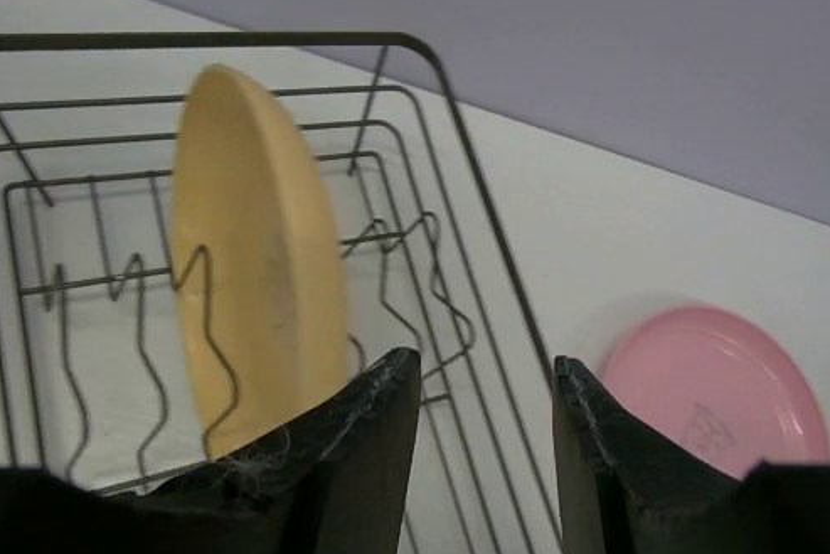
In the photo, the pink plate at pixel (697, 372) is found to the right of the gripper.
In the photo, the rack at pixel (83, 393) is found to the left of the gripper.
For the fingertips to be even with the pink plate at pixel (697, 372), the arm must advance 7.4 inches.
